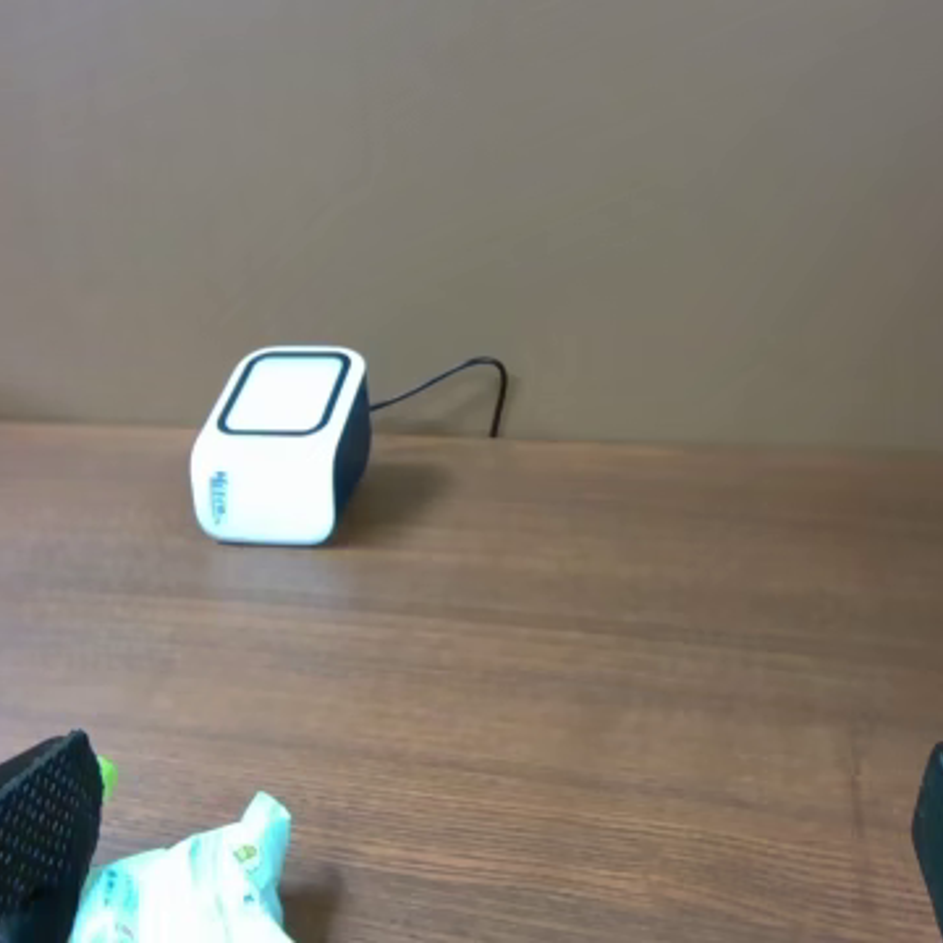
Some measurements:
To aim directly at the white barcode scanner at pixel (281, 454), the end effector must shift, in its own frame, down.
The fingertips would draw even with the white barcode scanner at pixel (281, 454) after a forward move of 37.8 centimeters.
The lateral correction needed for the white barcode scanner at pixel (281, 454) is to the left.
